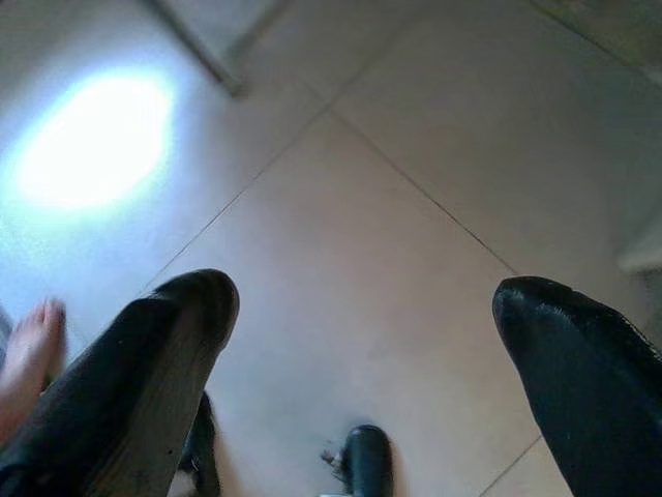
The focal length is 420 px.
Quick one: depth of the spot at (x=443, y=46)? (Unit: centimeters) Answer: 79.7 cm.
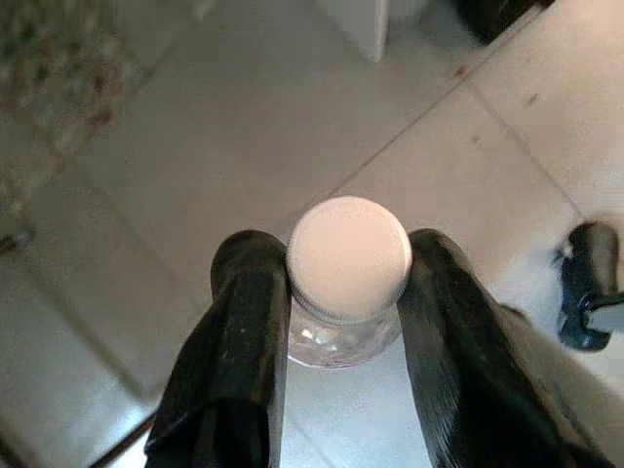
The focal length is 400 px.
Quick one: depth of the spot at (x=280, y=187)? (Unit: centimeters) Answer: 68.4 cm.
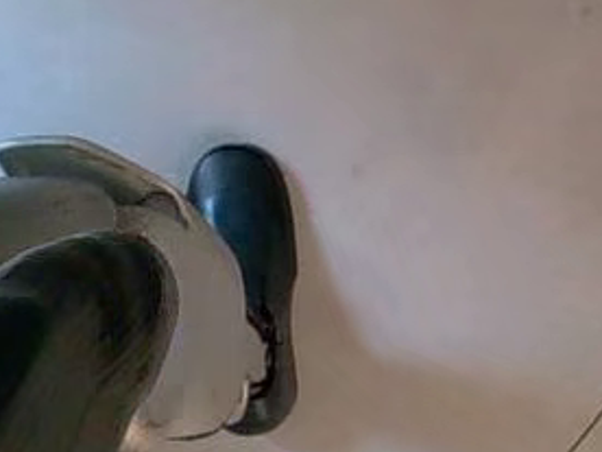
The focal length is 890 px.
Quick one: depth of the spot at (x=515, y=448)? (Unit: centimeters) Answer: 62.8 cm.
